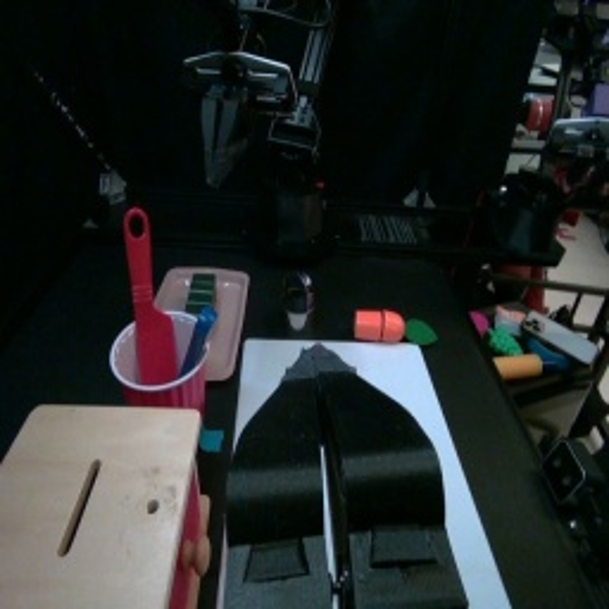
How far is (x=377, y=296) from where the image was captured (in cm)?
65.1

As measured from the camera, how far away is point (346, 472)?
7.2cm

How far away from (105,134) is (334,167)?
1.716 feet

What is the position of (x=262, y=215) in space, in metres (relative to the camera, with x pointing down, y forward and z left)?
(-0.138, 0.748, 0.088)

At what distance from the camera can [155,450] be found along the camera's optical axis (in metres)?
0.28

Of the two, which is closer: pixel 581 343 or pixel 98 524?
pixel 98 524

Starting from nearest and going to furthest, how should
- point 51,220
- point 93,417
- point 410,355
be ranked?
point 93,417, point 410,355, point 51,220

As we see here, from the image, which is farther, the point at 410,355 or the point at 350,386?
the point at 410,355

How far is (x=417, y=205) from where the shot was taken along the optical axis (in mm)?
926

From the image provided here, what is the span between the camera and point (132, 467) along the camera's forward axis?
0.874ft

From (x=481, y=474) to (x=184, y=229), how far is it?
26.10 inches

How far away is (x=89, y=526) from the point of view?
0.23m

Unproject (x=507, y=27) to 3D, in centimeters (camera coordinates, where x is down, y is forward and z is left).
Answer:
(-42.6, 74.0, -41.2)

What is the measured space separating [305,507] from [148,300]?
344 millimetres

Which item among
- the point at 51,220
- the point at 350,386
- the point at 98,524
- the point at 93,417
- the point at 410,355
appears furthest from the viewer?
the point at 51,220

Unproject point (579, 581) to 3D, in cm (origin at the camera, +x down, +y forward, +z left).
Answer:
(18.9, 33.2, -24.9)

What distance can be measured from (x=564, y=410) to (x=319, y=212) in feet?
2.15

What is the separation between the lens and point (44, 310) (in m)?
0.59

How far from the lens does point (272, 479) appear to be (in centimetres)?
7.5

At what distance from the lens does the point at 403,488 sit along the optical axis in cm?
6.9

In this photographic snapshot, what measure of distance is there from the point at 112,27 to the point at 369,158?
589 mm

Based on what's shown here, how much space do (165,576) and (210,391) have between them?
26.6cm

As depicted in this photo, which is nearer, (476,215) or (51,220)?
(51,220)
